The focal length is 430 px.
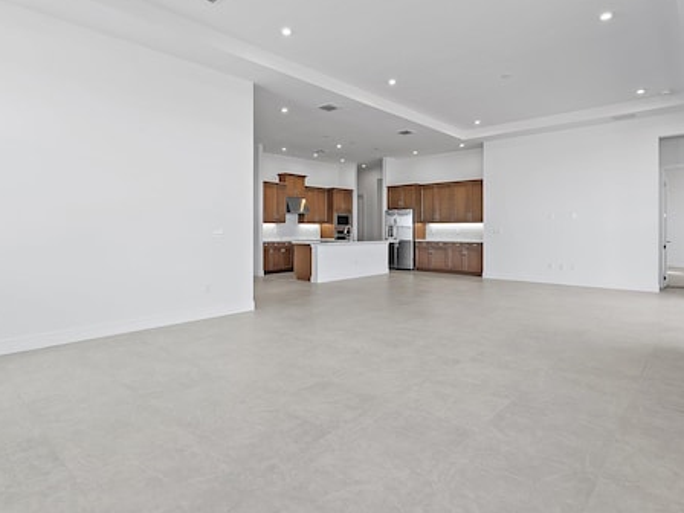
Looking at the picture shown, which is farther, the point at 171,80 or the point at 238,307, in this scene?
the point at 238,307

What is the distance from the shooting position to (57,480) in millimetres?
1990

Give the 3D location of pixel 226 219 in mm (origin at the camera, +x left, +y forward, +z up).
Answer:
(1594, 5782, 522)

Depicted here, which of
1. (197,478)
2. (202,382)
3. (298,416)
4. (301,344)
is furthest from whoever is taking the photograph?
(301,344)

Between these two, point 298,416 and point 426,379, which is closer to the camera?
point 298,416

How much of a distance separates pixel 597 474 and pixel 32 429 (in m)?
3.03

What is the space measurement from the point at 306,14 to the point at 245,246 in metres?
3.07

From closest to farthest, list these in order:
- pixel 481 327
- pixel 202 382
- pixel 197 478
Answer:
pixel 197 478 → pixel 202 382 → pixel 481 327

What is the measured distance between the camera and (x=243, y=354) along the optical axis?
4028mm

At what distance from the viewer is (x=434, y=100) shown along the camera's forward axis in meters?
7.62

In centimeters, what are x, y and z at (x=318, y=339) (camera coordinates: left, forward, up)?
(27, 463, -87)

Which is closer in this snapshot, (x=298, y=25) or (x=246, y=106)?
(x=298, y=25)

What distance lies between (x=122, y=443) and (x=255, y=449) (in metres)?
0.74

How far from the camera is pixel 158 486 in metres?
1.97

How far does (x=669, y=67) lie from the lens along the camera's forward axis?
20.2 ft

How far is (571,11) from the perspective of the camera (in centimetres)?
449

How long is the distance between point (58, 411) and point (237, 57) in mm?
4131

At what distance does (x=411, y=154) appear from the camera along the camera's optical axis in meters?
12.5

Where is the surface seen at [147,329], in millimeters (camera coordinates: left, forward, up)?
(2280, 4927, -835)

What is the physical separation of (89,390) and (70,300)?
5.43ft

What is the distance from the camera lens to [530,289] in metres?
8.68

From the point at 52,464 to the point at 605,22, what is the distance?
616cm

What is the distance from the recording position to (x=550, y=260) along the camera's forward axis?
9636 mm
